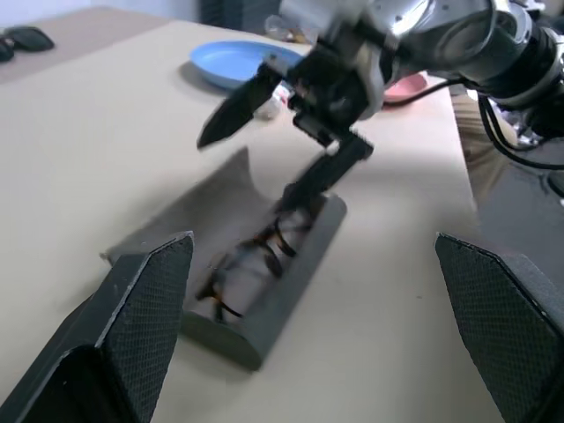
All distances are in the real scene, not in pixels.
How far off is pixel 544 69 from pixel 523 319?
31.0 centimetres

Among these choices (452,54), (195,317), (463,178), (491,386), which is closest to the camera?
(491,386)

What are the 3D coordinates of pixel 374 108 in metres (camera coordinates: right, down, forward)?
(0.064, -0.072, 0.243)

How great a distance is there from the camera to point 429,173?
39.5 cm

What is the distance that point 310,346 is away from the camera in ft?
0.711

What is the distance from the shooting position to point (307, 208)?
0.273 metres

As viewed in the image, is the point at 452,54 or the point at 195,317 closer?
the point at 195,317

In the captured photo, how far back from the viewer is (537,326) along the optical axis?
0.202 ft

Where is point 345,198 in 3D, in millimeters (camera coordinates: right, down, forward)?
(61, -13, 336)

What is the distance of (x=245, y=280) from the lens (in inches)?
9.08

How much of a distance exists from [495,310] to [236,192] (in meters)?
0.252

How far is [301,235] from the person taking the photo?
25.2 centimetres

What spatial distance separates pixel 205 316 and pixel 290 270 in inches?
2.31

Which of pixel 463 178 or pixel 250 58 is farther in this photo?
pixel 250 58

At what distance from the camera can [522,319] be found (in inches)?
2.57

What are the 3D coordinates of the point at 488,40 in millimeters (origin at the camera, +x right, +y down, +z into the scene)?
(152, -127, 255)

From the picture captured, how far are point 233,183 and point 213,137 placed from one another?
0.174ft

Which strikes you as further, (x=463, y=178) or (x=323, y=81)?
(x=463, y=178)

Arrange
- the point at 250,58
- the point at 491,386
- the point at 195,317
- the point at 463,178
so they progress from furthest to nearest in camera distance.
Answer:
1. the point at 250,58
2. the point at 463,178
3. the point at 195,317
4. the point at 491,386

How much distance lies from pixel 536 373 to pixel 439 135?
0.464 meters

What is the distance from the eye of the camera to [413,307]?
247 mm

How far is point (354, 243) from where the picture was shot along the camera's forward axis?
0.291 metres

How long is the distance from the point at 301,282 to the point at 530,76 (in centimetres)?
25.7
